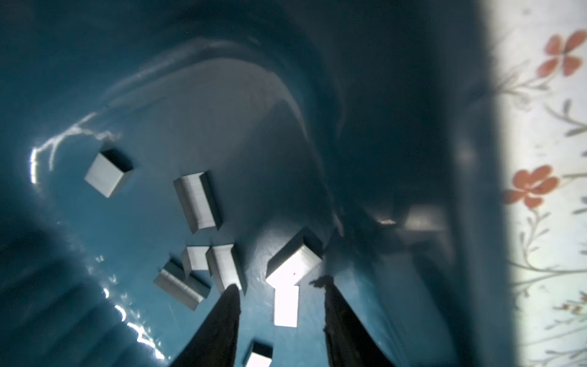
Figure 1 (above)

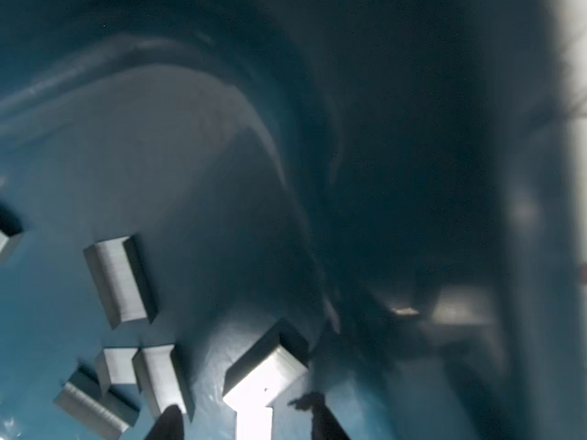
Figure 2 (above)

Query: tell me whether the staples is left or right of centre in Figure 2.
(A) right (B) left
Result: B
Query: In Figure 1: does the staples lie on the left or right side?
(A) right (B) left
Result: B
